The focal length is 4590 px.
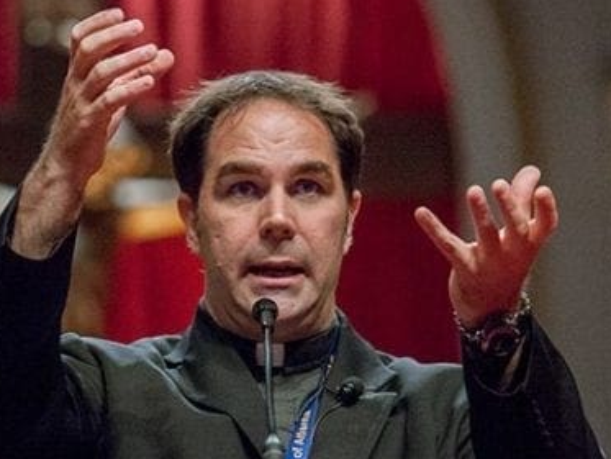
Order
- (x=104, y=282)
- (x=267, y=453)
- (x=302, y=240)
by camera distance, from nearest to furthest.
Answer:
(x=267, y=453)
(x=302, y=240)
(x=104, y=282)

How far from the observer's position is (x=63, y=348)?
16.3 ft

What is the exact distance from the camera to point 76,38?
4.48 metres

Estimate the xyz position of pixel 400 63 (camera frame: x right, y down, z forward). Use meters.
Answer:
(0.22, -0.38, 10.47)

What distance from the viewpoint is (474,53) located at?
1025cm

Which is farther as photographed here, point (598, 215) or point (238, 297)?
point (598, 215)

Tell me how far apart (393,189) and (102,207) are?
1.20m

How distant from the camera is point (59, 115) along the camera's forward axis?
4528mm

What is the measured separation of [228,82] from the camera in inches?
200

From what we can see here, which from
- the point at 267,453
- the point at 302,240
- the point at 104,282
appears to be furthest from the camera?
the point at 104,282

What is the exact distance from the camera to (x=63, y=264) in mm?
4613

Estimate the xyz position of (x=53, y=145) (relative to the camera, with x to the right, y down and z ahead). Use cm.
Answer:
(-25, -8, 453)

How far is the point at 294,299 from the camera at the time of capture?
4766mm

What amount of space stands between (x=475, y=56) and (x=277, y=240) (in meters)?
5.56

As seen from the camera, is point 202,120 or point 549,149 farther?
point 549,149

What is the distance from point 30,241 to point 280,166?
0.36 meters

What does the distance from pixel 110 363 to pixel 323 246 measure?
1.04 ft

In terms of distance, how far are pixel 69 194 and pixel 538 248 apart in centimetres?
52

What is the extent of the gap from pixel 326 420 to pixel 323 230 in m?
0.20

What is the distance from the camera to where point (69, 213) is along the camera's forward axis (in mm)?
4590

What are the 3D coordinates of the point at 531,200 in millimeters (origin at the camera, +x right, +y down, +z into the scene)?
(213, -27, 4330)

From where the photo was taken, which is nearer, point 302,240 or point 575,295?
point 302,240

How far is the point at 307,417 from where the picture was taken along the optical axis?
478 centimetres
